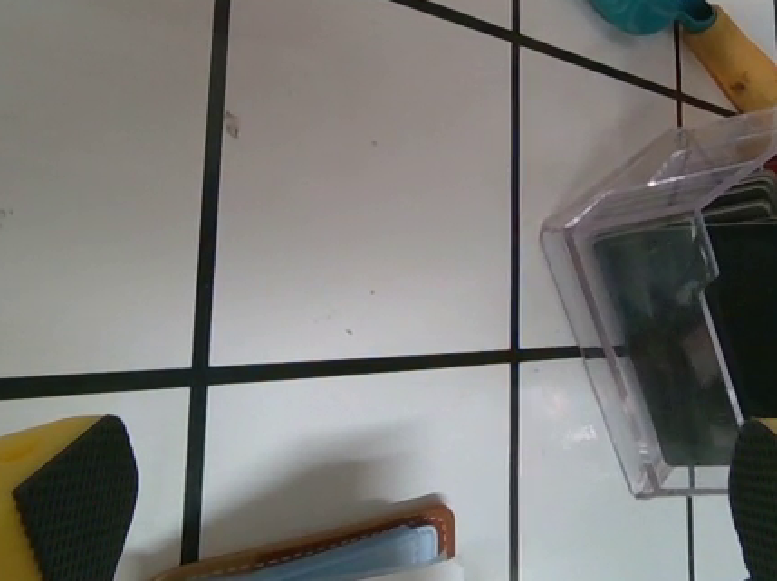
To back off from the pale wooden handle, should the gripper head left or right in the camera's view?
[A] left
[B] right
A
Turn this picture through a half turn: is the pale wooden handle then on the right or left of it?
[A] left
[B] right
A
